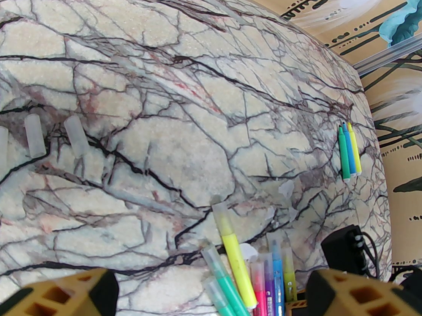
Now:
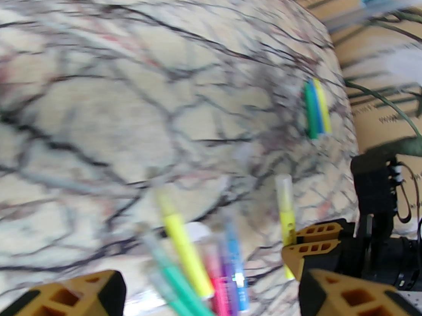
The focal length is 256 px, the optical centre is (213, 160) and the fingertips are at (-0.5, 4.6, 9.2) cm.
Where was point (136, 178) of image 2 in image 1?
[203, 203]
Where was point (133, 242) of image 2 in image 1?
[195, 255]
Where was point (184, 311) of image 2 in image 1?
out of view
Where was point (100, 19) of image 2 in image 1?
[172, 68]
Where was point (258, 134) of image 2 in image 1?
[299, 173]
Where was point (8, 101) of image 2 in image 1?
[97, 128]
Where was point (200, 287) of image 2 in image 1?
[247, 298]
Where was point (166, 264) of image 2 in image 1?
[220, 276]
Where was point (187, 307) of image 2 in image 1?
[234, 314]
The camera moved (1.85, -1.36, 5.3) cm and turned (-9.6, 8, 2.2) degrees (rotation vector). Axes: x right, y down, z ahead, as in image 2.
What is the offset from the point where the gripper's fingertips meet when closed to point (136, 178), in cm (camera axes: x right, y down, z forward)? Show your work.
In image 1: (203, 203)
Lens distortion: small, but there's too little parallax to triangulate reliably
Depth by eye ≈ 21.0 cm
Right of the camera ≈ -6.6 cm
Down from the camera ≈ 1.6 cm
Offset = (right, down, depth) - fingertips = (-6.6, 1.6, 21.0) - (-0.5, 4.6, 9.2) = (-6.1, -3.0, 11.8) cm
Between the fingers? no
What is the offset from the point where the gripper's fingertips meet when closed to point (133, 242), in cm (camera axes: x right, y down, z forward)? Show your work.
In image 1: (195, 255)
Lens distortion: too large to triangulate
Depth by eye ≈ 19.9 cm
Right of the camera ≈ -6.7 cm
Down from the camera ≈ 7.0 cm
Offset = (right, down, depth) - fingertips = (-6.7, 7.0, 19.9) - (-0.5, 4.6, 9.2) = (-6.2, 2.4, 10.7) cm
Between the fingers? no
